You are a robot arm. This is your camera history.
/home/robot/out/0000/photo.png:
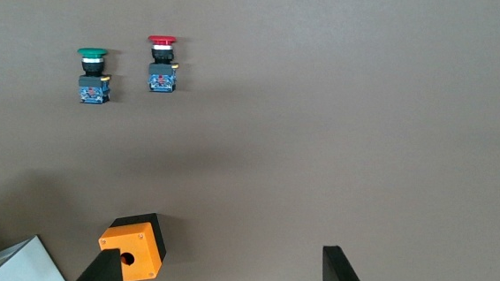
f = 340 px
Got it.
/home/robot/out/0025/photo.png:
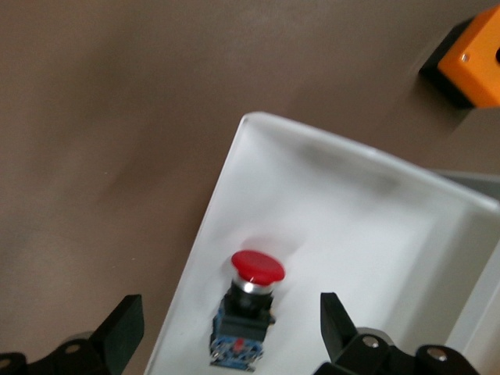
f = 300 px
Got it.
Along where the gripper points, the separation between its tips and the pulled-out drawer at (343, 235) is 75 mm.
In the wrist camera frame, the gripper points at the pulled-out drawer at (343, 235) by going up.
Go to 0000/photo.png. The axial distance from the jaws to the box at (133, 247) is 325 mm.
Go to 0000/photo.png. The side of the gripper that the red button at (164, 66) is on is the left.
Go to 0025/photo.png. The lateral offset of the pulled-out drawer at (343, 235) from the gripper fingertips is 84 mm right.
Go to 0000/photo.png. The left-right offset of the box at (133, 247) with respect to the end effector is 152 mm left.
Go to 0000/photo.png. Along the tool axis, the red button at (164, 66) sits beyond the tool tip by 330 mm.
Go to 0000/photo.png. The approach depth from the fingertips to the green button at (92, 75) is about 340 mm.
